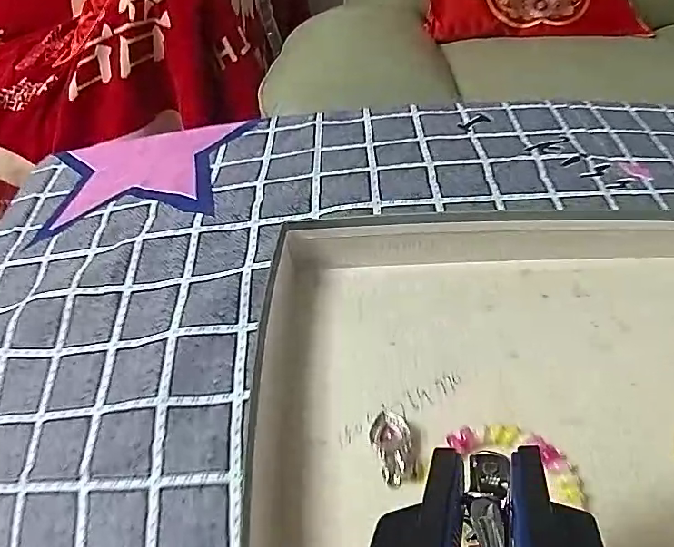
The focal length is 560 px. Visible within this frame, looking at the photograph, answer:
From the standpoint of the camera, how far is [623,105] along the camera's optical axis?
44.3cm

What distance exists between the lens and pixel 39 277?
349 millimetres

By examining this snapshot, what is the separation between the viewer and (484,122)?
42.7cm

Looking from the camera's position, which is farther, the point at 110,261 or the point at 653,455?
the point at 110,261

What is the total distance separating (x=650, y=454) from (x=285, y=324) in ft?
0.594

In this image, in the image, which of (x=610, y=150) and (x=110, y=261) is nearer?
(x=110, y=261)

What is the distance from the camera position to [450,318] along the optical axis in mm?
279

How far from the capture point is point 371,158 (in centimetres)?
40.1

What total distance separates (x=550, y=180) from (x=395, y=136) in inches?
4.88

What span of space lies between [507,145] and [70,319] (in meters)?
0.323

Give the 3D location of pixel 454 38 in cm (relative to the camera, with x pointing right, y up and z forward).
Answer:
(17.8, 40.0, 87.6)

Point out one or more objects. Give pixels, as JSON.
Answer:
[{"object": "silver metal clip", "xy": [490, 531]}]

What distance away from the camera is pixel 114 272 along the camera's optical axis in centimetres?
33.7

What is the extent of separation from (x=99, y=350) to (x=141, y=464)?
0.271 feet

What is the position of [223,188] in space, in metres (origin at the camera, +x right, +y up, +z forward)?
(-0.082, 0.060, 0.390)

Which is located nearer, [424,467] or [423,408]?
[424,467]

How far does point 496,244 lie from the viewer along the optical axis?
0.299 metres

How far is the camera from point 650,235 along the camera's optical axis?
0.943 ft
